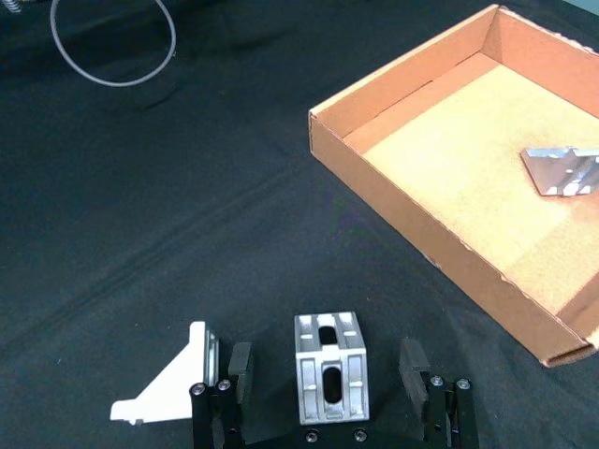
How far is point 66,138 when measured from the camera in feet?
0.95

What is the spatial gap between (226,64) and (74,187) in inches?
6.62

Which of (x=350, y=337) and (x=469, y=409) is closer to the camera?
(x=469, y=409)

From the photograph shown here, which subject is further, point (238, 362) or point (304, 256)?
point (304, 256)

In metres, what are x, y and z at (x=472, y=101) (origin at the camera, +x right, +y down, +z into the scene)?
(0.142, -0.101, 0.299)

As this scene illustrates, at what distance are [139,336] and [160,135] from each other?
15.8 cm

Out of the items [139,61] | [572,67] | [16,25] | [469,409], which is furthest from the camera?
[16,25]

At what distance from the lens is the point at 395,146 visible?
0.28 m

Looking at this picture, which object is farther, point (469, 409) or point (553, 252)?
point (553, 252)

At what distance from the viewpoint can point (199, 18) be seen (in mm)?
373

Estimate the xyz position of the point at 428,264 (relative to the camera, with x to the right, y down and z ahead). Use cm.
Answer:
(8.0, 2.4, 22.7)

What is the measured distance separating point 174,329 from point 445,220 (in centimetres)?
18.2

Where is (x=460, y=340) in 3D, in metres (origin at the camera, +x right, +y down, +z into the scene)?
(0.090, 0.064, 0.204)

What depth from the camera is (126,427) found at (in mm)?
186

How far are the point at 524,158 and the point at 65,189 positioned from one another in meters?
0.33

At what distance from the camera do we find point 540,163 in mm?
247

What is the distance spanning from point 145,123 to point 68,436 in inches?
8.70

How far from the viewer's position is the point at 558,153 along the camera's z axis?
0.26 m

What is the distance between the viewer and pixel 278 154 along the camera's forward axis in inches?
10.89

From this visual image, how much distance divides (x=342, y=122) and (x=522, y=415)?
20.6 cm

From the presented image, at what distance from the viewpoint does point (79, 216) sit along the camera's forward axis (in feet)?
0.83

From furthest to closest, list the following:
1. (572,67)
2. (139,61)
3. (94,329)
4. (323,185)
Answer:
(139,61)
(572,67)
(323,185)
(94,329)

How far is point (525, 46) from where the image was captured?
30.0cm
